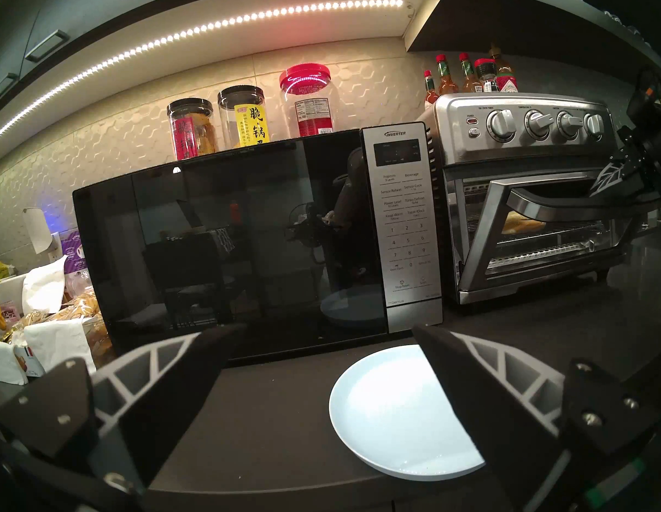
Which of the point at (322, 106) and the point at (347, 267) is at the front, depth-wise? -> The point at (347, 267).
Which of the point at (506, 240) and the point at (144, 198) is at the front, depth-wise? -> The point at (144, 198).
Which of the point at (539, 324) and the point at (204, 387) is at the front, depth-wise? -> The point at (204, 387).
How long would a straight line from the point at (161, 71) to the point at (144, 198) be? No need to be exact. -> Around 55 cm.
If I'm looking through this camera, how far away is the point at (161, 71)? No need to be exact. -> Around 62 cm.
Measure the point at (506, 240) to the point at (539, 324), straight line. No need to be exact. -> Around 15 cm.
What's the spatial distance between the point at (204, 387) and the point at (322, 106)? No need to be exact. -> Around 60 cm.
